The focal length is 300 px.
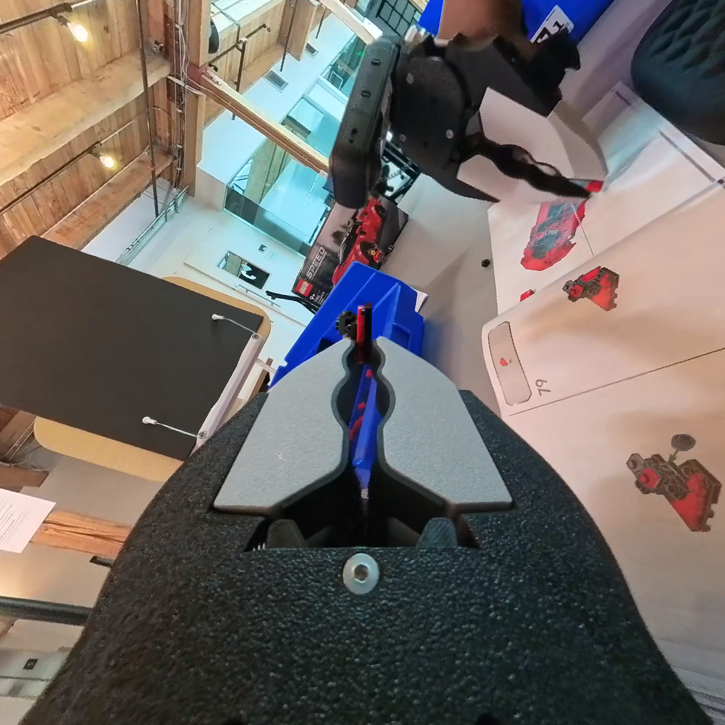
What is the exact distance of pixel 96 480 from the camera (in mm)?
4006

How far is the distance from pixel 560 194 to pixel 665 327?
12.9 centimetres

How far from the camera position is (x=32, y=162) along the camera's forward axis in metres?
2.56

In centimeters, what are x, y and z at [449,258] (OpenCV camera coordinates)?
(10.6, -12.7, 37.1)

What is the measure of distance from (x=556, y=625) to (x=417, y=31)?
0.31m

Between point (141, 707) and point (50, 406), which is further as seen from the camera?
point (50, 406)

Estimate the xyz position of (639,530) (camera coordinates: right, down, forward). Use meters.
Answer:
(0.099, 0.060, 0.108)

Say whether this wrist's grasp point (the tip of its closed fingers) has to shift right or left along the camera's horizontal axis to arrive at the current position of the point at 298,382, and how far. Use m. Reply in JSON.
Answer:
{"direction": "left", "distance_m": 0.021}

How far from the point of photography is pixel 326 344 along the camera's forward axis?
0.42m

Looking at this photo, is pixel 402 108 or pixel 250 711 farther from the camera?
pixel 402 108

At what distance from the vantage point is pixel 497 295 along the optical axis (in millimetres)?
249

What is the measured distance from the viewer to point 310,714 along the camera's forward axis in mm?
37

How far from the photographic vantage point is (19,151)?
2.53 metres

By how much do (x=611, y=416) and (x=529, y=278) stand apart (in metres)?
0.13

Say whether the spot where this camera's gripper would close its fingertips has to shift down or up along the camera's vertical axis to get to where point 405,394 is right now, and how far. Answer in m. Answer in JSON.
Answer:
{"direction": "down", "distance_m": 0.018}

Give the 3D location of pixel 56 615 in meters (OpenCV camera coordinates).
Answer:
(-1.017, 0.840, 1.009)

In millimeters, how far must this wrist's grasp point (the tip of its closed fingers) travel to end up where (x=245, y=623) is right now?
111

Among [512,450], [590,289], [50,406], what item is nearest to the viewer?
[512,450]

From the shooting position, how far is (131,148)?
4023 mm

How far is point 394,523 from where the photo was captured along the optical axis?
0.20m

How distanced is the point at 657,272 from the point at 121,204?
18.055 feet

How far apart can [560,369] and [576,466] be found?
4.9 centimetres

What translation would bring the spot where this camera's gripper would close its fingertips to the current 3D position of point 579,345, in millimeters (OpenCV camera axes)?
(110, 0, 9)

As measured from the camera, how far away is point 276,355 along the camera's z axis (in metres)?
4.83

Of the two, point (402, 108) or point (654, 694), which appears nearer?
point (654, 694)

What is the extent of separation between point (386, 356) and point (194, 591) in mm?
82

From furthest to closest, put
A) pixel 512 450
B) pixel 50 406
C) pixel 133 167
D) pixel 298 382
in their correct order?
1. pixel 133 167
2. pixel 50 406
3. pixel 298 382
4. pixel 512 450
